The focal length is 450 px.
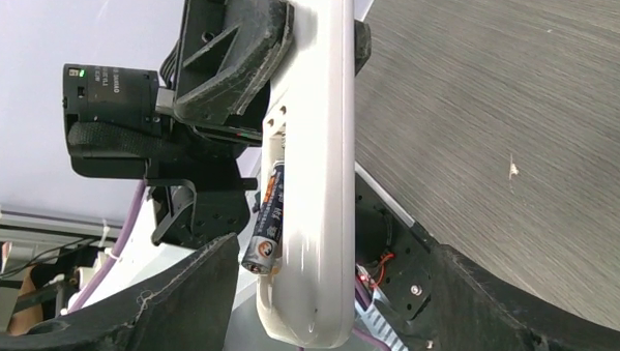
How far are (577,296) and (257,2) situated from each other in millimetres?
314

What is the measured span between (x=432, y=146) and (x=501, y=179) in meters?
0.093

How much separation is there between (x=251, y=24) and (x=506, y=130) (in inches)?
12.38

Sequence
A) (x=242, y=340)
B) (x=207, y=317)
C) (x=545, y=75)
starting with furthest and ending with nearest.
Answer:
1. (x=242, y=340)
2. (x=545, y=75)
3. (x=207, y=317)

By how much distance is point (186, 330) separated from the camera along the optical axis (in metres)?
0.102

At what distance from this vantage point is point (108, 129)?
0.273 metres

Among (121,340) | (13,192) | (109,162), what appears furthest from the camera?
(13,192)

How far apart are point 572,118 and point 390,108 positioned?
217mm

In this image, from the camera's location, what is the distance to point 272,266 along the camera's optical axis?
15.0cm

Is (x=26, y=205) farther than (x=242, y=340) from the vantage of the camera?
No

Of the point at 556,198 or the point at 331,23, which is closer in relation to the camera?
the point at 331,23

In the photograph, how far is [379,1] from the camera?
0.596m

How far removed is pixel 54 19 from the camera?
54.7 cm

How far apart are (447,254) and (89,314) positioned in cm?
9.1

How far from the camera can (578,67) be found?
0.362 metres

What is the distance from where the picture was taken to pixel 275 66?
6.30 inches

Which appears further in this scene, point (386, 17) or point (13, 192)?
point (13, 192)

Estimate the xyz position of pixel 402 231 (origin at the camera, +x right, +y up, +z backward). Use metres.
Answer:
(0.098, -0.059, -0.466)

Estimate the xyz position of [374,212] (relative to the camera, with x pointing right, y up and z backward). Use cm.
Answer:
(7.0, -4.1, -48.3)

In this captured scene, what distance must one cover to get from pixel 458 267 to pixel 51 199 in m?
0.659

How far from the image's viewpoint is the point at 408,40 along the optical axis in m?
0.535

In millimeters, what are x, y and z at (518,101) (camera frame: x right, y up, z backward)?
(191, 67, -400)

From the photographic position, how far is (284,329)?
139 mm
